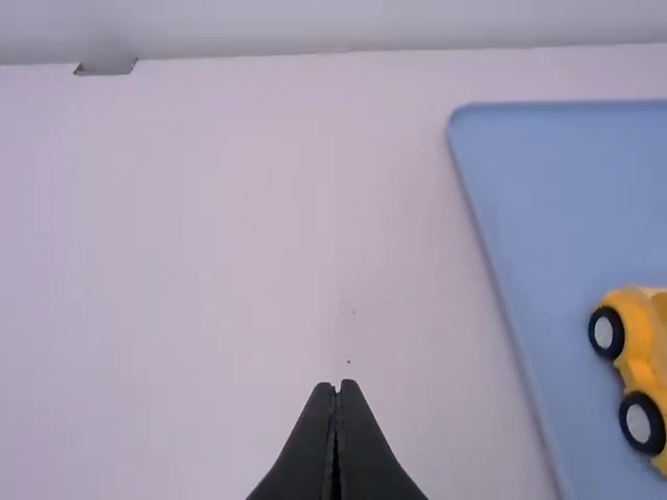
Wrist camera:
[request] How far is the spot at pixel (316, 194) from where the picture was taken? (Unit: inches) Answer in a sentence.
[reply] The spot at pixel (316, 194) lies at roughly 12.7 inches from the camera.
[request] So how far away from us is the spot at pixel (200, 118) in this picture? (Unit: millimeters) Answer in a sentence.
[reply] From the viewpoint of this photo, the spot at pixel (200, 118) is 391 millimeters away.
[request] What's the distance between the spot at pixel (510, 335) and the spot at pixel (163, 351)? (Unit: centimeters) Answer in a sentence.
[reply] Measured point to point, the spot at pixel (510, 335) and the spot at pixel (163, 351) are 20.6 centimeters apart.
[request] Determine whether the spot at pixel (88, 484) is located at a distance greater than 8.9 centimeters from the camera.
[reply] Yes.
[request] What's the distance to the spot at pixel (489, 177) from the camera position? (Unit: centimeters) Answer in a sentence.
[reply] The camera sees the spot at pixel (489, 177) at a depth of 32.6 centimeters.
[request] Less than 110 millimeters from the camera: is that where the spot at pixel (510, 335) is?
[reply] No.
